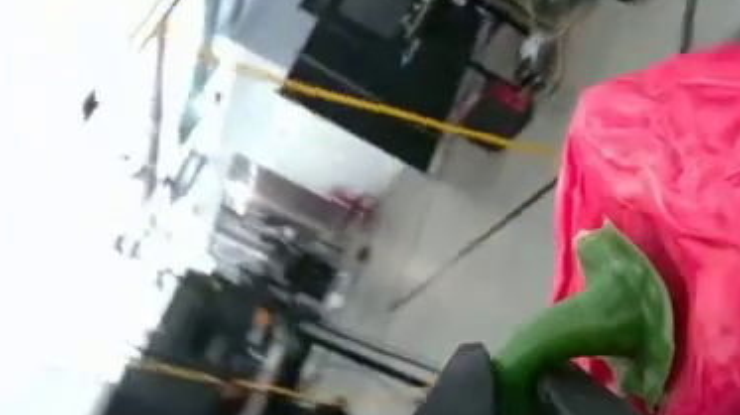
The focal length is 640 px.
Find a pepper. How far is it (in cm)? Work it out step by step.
Position in the image: (610, 322)
Opposite edges: (516, 329), (672, 309)
Span in pixels = √((672 - 516)² + (329 - 309)²) = 157 px
True span ≈ 2.3 cm
Depth = focal length · true span / span in pixels = 640 · 2.3 / 157 = 9.4 cm
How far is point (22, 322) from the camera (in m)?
3.888
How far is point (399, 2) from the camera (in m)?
4.170
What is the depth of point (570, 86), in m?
3.764
